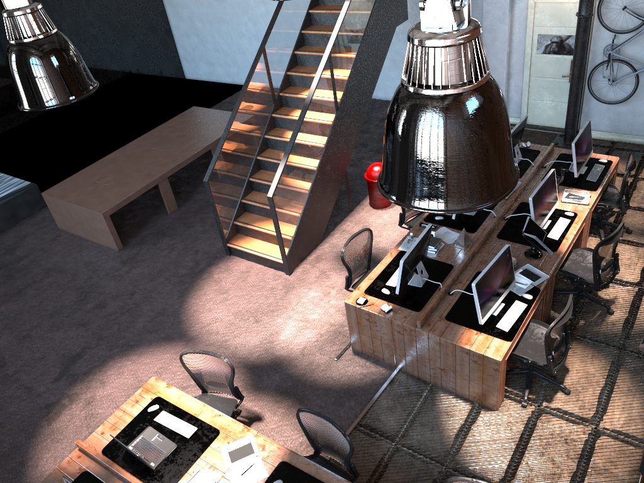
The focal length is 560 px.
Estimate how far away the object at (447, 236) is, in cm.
670.1
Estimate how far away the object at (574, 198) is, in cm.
689.6
